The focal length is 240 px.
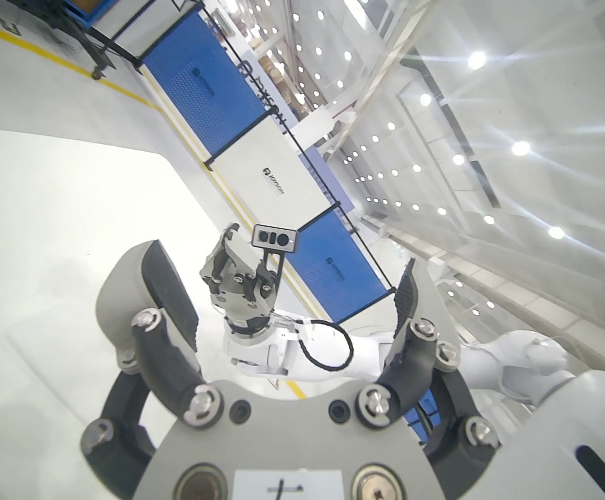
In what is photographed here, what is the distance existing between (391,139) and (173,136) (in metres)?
5.21

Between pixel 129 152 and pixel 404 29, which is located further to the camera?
pixel 404 29

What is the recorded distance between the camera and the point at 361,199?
23.456 ft

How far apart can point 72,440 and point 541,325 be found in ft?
23.71

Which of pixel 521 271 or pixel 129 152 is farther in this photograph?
pixel 521 271

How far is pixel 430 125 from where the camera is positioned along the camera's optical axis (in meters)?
4.92

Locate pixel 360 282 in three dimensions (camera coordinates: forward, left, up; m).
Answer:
(3.473, -0.854, -0.479)

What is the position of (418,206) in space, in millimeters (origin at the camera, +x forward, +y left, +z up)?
(6754, -3299, 1230)

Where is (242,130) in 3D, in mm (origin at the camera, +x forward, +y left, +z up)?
(3025, 782, 1555)

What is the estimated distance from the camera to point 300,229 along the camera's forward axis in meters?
3.28

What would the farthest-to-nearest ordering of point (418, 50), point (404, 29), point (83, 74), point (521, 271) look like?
point (521, 271), point (418, 50), point (404, 29), point (83, 74)

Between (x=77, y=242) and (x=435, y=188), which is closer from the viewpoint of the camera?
(x=77, y=242)

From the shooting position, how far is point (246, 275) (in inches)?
9.29

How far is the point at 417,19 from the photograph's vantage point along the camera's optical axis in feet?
12.07

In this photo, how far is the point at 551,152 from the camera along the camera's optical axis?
3.45 m

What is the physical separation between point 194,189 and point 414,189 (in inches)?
230.08

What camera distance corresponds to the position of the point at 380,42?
14.288 feet

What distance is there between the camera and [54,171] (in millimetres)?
313

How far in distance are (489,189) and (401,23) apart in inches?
138.36

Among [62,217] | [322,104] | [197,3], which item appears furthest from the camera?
[322,104]

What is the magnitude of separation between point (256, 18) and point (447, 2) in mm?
4686

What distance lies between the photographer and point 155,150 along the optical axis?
213.1 centimetres

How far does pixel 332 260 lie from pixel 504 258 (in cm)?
480.0
